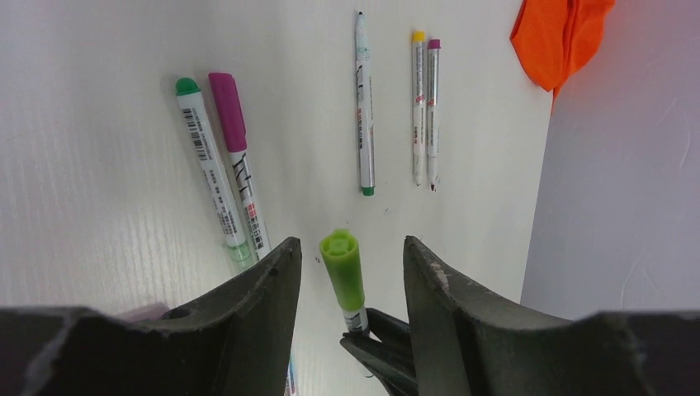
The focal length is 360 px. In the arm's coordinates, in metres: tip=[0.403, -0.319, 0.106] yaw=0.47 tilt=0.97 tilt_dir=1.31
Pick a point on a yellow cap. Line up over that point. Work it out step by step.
Yellow cap: at (418, 35)
Where the gripper would land: (249, 208)
Offset right in the image ≈ 0.152 m
Offset up in the image ≈ 0.117 m
Image right, in the arm's axes = (cos(yaw), sin(yaw)) = (cos(0.47), sin(0.47)) = (0.892, 0.453)
Image up, in the arm's axes = (-sin(yaw), cos(yaw)) = (-0.453, 0.892)
Move = offset right · image right + offset up · image up = 0.152 · (0.892, 0.453) + 0.117 · (-0.453, 0.892) = (0.083, 0.173) m
Goal = tip + move = (0.403, -0.319) + (0.083, 0.173) = (0.486, -0.146) m
Distance to move = √(0.083² + 0.173²) = 0.192 m
Lined up already (within 0.02 m)? 0.192 ≥ 0.02, so no
